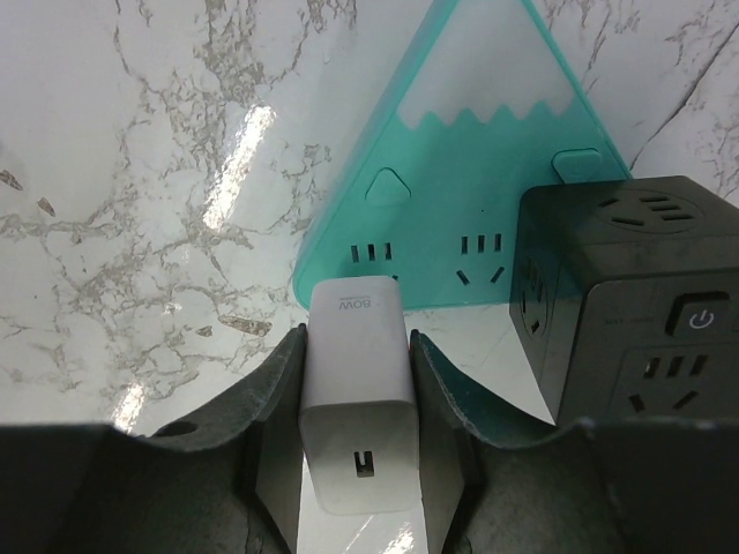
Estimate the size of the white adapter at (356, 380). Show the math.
Real size: about 7.3 cm
Endpoints: (352, 279), (362, 513)
Apparent size = sqrt((362 - 352)^2 + (513 - 279)^2) = 234 px
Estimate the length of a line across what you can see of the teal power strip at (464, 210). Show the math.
Real size: about 10.4 cm
Endpoints: (411, 308), (555, 45)
Apparent size = sqrt((555 - 411)^2 + (308 - 45)^2) = 300 px
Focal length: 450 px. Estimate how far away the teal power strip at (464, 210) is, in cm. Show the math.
Depth = focal length * real size / apparent size = 450 * 10.4 / 300 = 15.6 cm
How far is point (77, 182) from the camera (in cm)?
20.3
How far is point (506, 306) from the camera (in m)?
0.216
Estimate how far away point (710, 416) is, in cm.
13.5
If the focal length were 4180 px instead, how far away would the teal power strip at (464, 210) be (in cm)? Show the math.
Depth = focal length * real size / apparent size = 4180 * 10.4 / 300 = 144.9 cm
